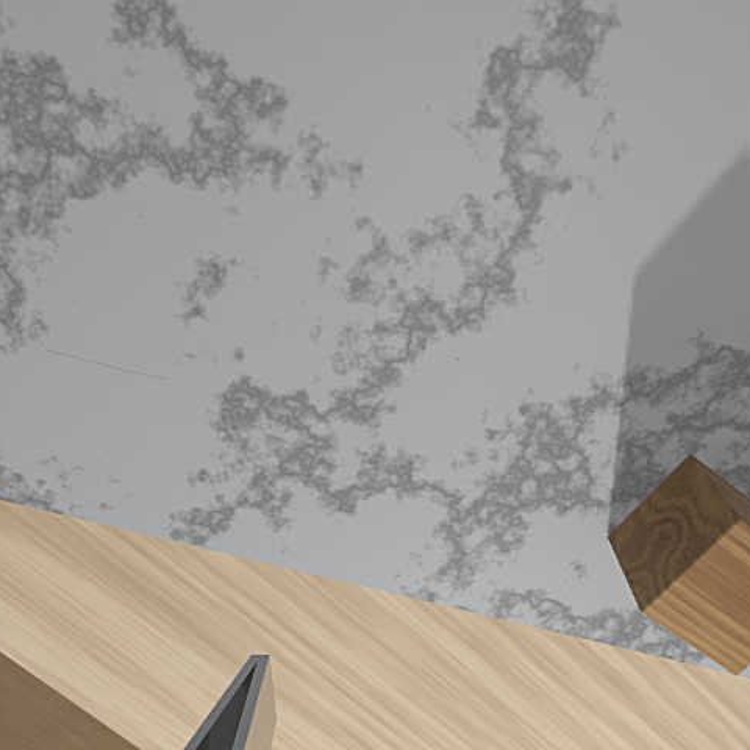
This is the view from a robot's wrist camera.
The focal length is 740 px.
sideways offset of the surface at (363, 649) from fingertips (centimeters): left by 3.5
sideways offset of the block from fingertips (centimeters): right by 6.0
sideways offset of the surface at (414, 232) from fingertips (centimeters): left by 1.8
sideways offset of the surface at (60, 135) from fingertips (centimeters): left by 10.8
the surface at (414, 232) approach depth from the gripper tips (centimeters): 10.7
